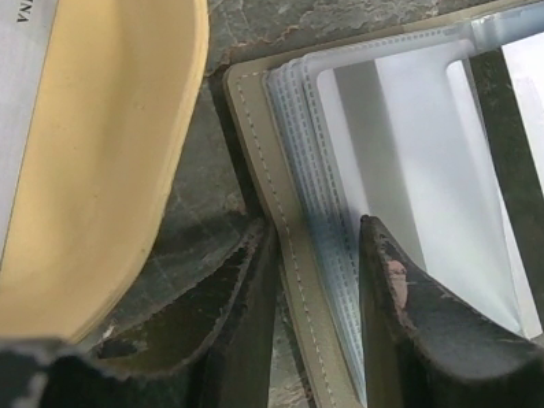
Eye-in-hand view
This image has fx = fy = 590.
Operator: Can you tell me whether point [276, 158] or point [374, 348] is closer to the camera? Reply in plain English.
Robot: Weighing point [276, 158] against point [374, 348] for camera distance, the nearer is point [374, 348].
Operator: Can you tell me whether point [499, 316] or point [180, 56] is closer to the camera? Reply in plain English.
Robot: Weighing point [499, 316] against point [180, 56] for camera distance, the nearer is point [180, 56].
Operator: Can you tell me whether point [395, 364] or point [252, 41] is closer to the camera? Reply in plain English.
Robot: Weighing point [395, 364] against point [252, 41] for camera distance, the nearer is point [395, 364].
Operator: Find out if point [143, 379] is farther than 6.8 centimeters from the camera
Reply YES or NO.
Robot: NO.
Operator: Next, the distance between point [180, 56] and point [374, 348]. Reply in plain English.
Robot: distance from point [180, 56] to point [374, 348] is roughly 6.5 centimeters
